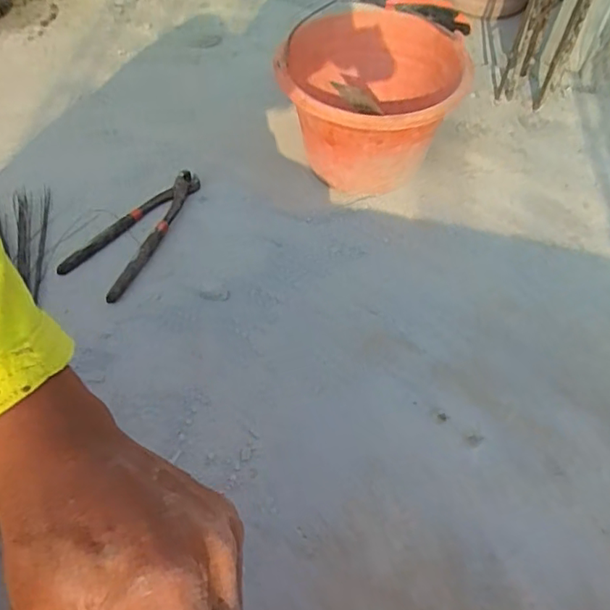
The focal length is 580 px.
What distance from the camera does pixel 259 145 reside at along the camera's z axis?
86.4cm

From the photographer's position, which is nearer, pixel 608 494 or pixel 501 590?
pixel 501 590

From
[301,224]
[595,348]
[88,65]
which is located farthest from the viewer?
[88,65]

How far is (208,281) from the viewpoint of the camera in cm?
69.1

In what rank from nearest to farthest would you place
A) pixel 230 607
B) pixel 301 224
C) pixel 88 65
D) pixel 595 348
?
pixel 230 607
pixel 595 348
pixel 301 224
pixel 88 65

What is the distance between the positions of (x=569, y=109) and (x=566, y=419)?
0.511m

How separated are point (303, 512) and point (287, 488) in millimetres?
27

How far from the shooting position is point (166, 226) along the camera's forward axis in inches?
29.09

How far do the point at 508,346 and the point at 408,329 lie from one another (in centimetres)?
10.7

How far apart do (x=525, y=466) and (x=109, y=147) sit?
2.411 ft

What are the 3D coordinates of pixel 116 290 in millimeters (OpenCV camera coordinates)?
(-227, -18, 683)

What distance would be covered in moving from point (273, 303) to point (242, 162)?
0.935 ft

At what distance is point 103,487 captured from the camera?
20.5cm

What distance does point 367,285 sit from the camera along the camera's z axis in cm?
68.7

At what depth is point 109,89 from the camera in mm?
950

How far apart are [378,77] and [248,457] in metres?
0.554

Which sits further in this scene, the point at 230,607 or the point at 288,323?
the point at 288,323

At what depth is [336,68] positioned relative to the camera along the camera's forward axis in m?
0.792

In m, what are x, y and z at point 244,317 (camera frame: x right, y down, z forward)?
(-0.070, 0.014, 0.665)

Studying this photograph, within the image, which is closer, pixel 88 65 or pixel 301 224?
pixel 301 224

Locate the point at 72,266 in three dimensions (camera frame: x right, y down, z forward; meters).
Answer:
(-0.287, -0.048, 0.699)

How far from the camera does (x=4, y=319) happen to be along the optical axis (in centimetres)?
22.6

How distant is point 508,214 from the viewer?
75.8 cm
